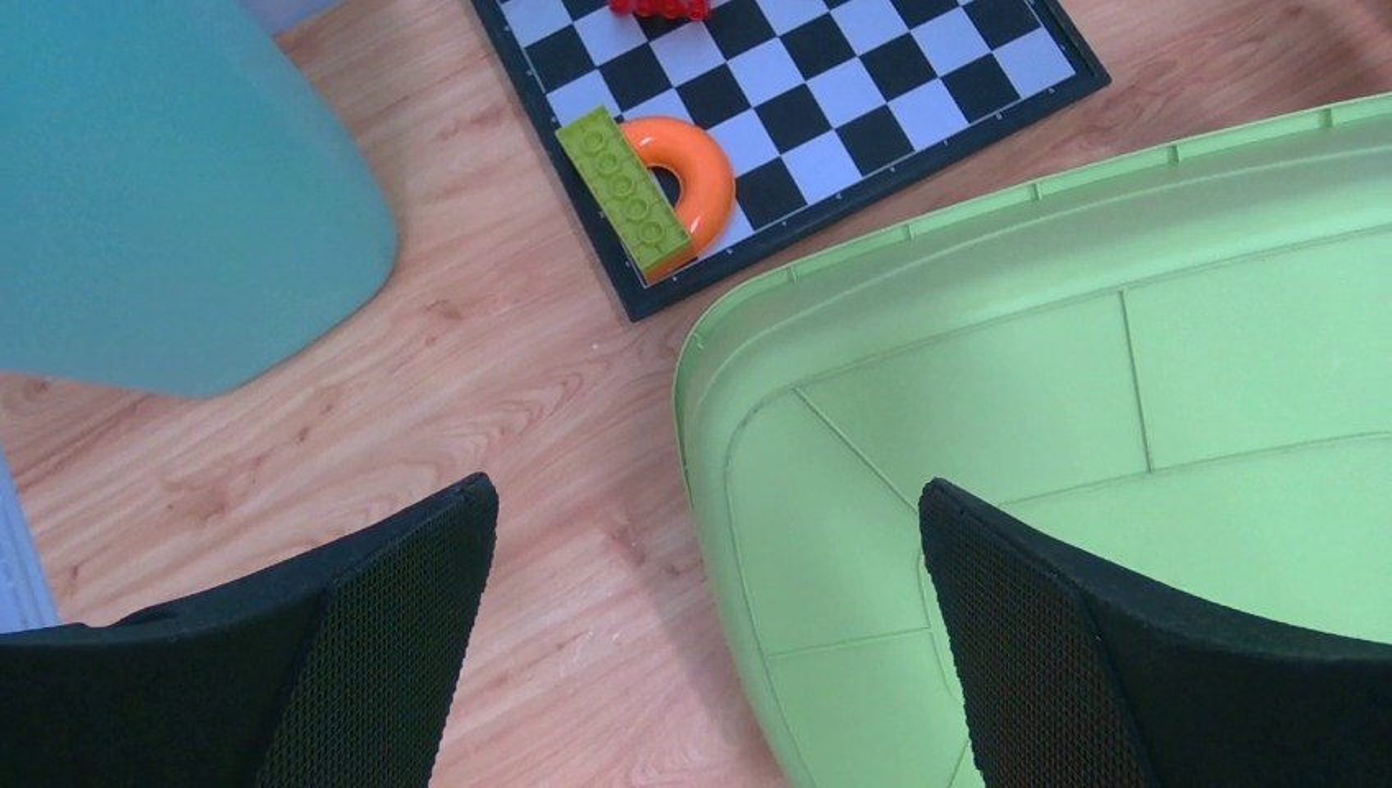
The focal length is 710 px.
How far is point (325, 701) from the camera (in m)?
0.085
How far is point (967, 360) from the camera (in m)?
0.207
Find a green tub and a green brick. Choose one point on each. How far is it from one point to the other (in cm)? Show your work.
Green tub: at (911, 360), depth ≈ 20.9 cm
Green brick: at (631, 197), depth ≈ 38.7 cm
Difference in the image plane ≈ 14.2 cm
Depth difference = 38.7 - 20.9 = 17.8 cm
Distance = sqrt(difference in the image plane^2 + depth difference^2) = sqrt(14.2^2 + 17.8^2) = 22.8 cm
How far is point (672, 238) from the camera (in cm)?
38.7
